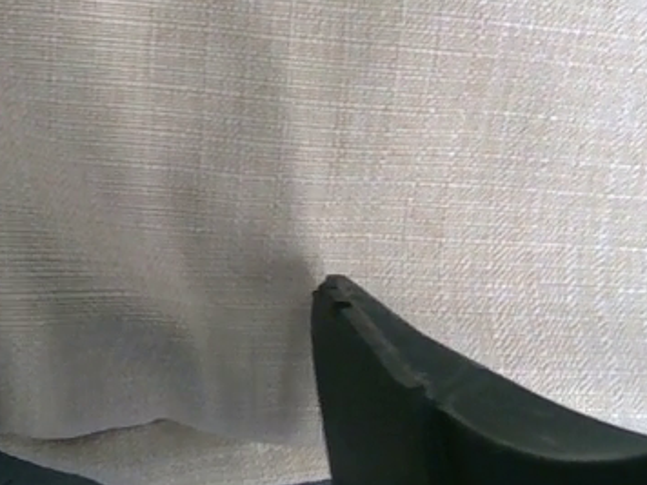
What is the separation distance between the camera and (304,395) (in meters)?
0.162

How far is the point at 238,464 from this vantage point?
0.545ft

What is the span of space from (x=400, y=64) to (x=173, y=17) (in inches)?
1.73

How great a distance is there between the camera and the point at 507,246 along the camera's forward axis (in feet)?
0.555

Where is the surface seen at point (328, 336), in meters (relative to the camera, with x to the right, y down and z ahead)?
(0.000, 0.016, 0.134)

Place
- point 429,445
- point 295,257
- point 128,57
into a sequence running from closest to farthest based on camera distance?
point 429,445 → point 128,57 → point 295,257

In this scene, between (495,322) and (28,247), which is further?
(495,322)

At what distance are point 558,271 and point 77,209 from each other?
10.0cm

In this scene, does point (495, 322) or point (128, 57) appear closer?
point (128, 57)

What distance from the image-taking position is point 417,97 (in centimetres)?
15.5

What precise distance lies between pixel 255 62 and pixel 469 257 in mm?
60

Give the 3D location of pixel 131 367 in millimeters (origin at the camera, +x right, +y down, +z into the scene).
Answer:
(-38, 24, 151)

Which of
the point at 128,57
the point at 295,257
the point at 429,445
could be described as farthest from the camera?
the point at 295,257

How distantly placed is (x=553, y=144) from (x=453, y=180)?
2.2 cm

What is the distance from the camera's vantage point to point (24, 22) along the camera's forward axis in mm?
130

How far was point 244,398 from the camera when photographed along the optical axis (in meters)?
0.159

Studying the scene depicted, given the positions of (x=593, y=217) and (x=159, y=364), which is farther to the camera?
(x=593, y=217)

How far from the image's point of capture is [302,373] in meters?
0.161

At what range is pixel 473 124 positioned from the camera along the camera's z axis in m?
0.160

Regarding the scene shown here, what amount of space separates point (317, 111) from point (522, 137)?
43 mm

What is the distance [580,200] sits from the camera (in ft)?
0.561

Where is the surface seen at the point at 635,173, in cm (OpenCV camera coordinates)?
(6.3, -1.4, 17.3)

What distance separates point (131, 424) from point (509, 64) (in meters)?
0.103
